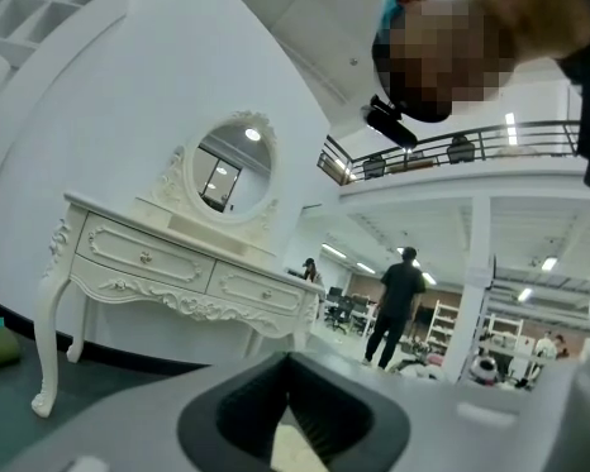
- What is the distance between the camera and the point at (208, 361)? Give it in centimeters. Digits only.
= 92.3
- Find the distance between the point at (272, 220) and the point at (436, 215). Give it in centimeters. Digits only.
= 328.5
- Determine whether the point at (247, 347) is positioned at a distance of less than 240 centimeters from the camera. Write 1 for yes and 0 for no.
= 1
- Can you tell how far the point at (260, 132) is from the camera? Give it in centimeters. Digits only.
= 112.8
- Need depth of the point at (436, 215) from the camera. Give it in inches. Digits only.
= 120.5
